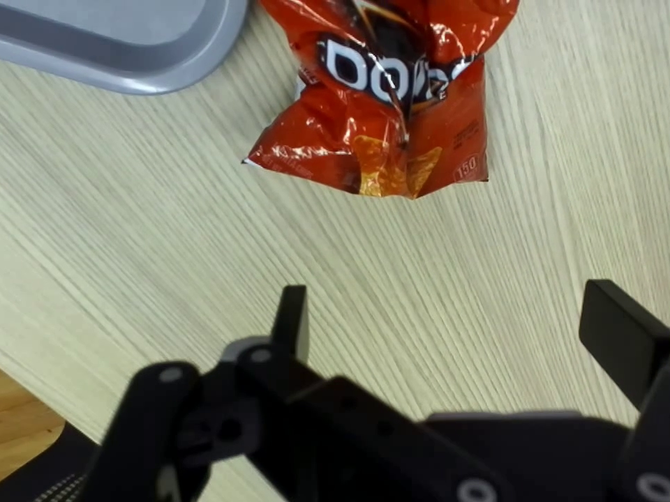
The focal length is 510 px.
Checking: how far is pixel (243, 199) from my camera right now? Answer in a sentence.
Pixel (243, 199) sits about 30.4 centimeters away.
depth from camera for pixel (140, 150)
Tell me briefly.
About 28.7 centimeters from the camera.
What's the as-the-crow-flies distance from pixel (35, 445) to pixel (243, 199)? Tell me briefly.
Straight line: 169.5 centimeters.
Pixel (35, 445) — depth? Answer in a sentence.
It's roughly 161.2 centimeters from the lens.
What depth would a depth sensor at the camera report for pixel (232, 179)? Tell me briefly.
Roughly 29.7 centimeters.
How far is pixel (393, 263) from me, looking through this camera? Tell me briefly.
Approximately 33.1 centimeters.
